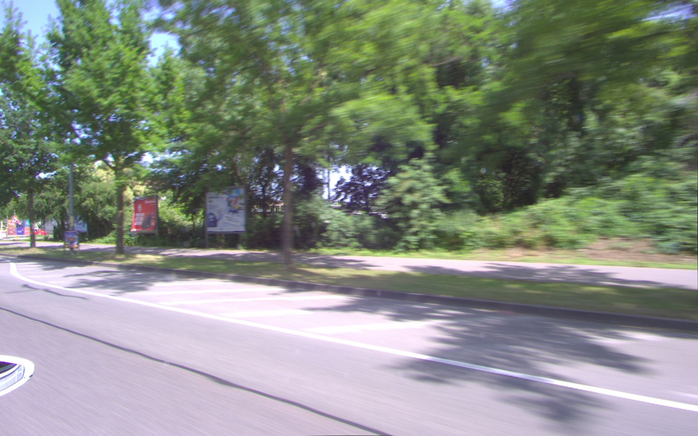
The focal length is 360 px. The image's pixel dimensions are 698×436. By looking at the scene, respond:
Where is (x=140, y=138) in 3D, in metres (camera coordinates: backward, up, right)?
(-14.13, 3.29, -8.26)

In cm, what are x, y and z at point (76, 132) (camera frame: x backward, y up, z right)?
(-1555, 387, -1187)

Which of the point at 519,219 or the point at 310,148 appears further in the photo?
the point at 310,148

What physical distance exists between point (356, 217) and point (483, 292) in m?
10.5

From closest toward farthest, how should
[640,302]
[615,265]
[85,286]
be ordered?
1. [640,302]
2. [85,286]
3. [615,265]

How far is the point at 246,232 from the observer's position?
2139 centimetres

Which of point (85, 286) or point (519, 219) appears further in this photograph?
point (519, 219)

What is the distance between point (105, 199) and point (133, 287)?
90.2 ft

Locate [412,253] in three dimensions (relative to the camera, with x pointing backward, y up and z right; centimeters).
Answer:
(-1397, -108, 246)

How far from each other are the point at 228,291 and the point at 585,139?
1604 cm

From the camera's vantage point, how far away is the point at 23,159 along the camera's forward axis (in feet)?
64.9

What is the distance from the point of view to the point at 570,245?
12.3 metres

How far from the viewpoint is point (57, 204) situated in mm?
37232

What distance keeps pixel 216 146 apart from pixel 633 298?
1331 cm

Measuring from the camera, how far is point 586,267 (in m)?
10.4

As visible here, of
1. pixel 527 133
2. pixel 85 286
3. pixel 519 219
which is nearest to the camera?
pixel 527 133

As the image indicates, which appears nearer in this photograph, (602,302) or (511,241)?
(602,302)

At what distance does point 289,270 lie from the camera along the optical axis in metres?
10.6

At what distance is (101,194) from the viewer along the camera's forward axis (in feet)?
102

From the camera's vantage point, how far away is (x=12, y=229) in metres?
54.2

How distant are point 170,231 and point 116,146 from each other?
13647 mm

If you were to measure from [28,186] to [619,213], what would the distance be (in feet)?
98.4

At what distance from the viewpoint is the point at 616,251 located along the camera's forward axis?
11.5 metres
